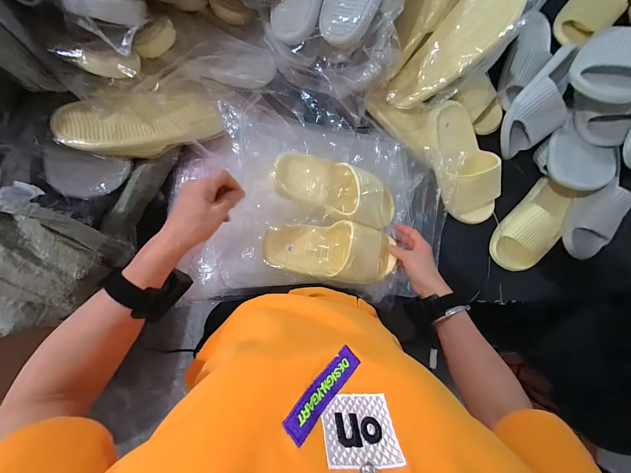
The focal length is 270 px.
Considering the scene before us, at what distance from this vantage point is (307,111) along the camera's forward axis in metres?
0.48

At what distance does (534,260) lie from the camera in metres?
0.55

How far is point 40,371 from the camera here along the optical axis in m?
0.24

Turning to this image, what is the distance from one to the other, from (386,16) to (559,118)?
1.414 feet

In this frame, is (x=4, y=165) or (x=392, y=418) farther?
(x=4, y=165)

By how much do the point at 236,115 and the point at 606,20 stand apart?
0.93 meters

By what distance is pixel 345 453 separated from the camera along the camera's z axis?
145 mm

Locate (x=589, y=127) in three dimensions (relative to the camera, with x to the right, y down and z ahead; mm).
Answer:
(554, -222, 541)

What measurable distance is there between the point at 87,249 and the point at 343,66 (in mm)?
464

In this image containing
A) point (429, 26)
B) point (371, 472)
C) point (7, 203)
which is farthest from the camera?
point (429, 26)

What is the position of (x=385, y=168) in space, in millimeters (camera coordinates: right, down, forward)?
(138, -134, 529)

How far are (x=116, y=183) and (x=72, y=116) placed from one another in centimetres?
10.8

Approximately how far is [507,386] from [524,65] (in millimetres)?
636

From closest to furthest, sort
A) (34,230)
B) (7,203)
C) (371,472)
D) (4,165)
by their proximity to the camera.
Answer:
(371,472) < (7,203) < (34,230) < (4,165)

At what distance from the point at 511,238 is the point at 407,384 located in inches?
20.38

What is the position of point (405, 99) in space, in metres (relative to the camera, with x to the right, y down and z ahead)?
(0.178, -0.272, 0.531)

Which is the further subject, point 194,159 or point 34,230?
point 194,159

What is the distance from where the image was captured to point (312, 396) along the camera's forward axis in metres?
0.16

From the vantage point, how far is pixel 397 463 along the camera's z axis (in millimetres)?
140

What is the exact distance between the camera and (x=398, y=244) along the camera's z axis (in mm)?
522

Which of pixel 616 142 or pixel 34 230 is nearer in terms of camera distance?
pixel 34 230

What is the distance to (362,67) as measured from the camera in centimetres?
45.1

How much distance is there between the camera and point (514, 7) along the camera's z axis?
0.42m
